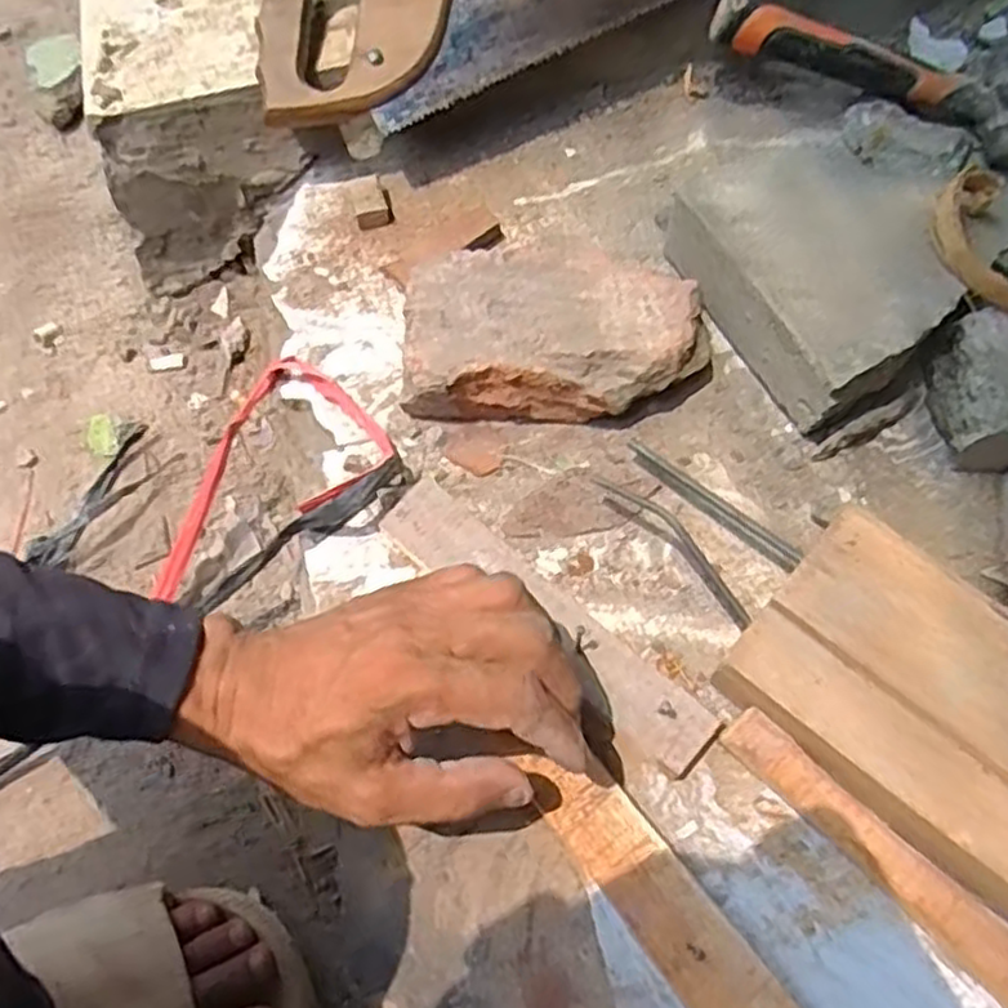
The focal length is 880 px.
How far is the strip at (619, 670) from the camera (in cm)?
44.9
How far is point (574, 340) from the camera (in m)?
0.472
